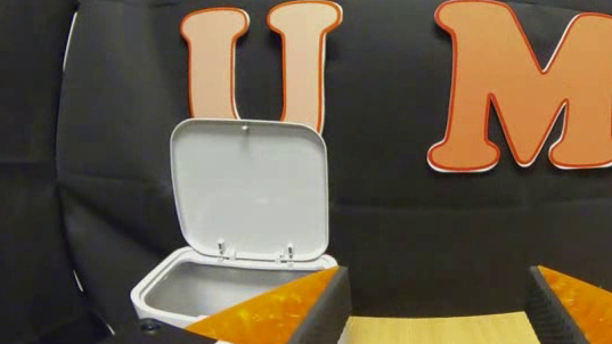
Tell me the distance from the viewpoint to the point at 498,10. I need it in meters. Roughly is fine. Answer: I'd say 0.47 meters.
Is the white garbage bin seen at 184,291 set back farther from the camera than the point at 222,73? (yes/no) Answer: No
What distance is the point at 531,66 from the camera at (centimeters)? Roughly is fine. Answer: 48 centimeters or so.
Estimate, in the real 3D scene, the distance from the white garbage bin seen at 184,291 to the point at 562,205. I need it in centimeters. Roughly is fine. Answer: I get 65 centimeters.
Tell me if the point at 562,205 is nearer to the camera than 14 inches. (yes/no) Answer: No
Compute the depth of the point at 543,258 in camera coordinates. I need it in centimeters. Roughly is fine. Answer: Approximately 59 centimeters.
